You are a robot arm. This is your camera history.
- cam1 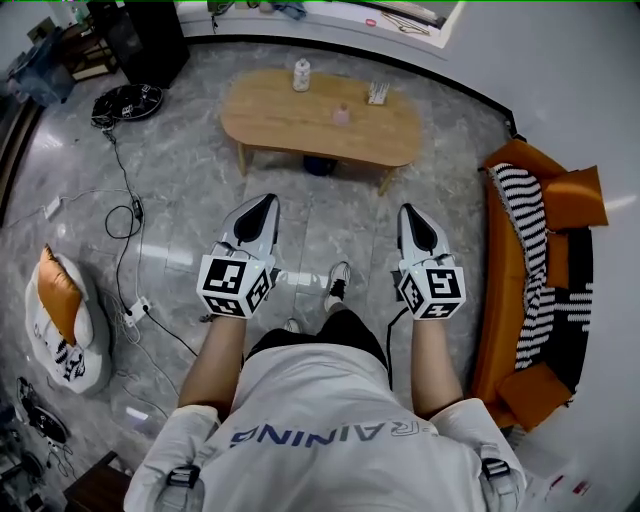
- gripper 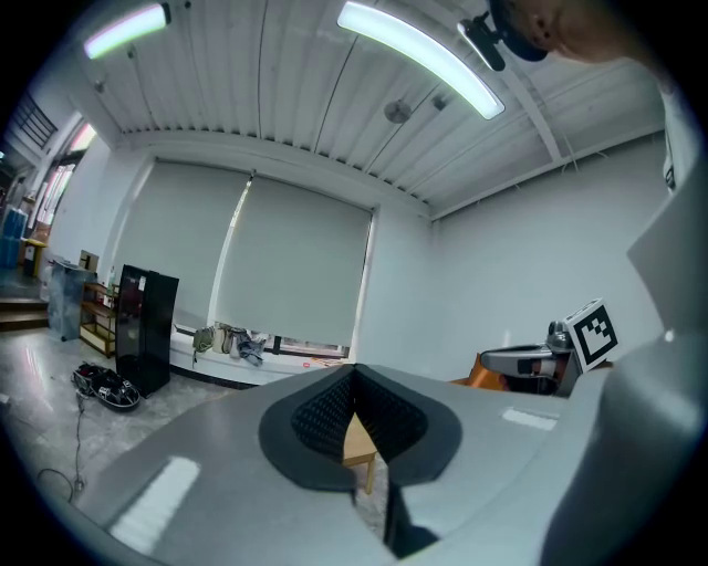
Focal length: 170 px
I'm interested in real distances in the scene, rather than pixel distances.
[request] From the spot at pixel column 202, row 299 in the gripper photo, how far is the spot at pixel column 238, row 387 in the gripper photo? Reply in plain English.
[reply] Best guess: 3.5 feet.
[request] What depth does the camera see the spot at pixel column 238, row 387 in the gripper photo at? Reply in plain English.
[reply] It's about 4.6 feet away.
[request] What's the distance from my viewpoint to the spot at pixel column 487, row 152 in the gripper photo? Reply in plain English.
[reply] I'd say 4.1 feet.
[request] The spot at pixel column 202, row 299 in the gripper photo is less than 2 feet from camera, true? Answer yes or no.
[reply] no
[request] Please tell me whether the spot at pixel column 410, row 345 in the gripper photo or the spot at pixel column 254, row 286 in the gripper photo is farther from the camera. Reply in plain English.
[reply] The spot at pixel column 410, row 345 in the gripper photo.
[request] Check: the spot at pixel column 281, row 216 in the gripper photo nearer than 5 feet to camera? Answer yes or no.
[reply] no
